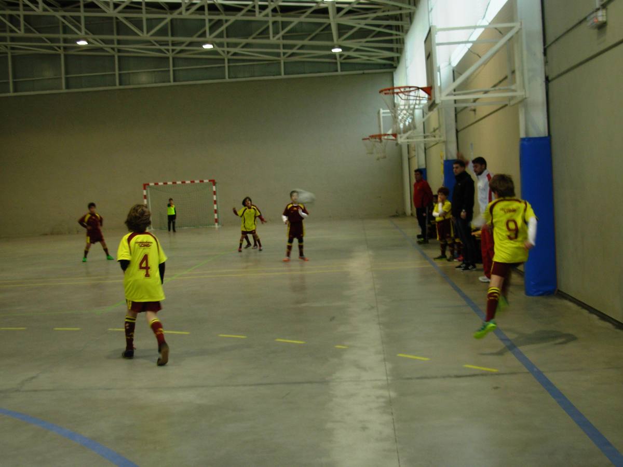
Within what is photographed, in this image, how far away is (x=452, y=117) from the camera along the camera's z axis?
1823cm

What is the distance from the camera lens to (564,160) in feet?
29.8

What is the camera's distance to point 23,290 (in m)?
13.2

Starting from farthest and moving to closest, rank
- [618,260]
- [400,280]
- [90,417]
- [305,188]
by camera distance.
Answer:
[305,188] > [400,280] > [618,260] > [90,417]

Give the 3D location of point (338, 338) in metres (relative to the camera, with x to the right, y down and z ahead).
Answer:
(0.31, 1.20, 7.65)

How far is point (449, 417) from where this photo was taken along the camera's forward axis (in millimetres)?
4789

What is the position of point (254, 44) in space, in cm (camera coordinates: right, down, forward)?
(-295, -974, 3447)

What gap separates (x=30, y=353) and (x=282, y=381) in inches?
132

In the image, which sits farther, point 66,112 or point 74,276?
point 66,112

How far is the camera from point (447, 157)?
18375 millimetres

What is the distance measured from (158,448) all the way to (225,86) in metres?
32.0

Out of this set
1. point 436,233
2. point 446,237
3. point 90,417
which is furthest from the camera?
point 436,233

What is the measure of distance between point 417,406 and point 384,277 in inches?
291

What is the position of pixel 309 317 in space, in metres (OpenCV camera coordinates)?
(-0.03, 1.13, 8.97)

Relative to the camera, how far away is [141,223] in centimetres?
703

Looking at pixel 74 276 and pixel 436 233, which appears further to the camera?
pixel 436 233

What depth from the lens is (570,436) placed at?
432 cm

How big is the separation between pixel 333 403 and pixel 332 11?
21.7m

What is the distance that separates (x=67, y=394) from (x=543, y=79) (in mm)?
7589

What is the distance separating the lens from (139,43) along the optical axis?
1378 inches

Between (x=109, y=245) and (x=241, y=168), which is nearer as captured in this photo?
(x=109, y=245)

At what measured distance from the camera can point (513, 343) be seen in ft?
22.6

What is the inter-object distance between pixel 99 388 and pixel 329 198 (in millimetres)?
29196
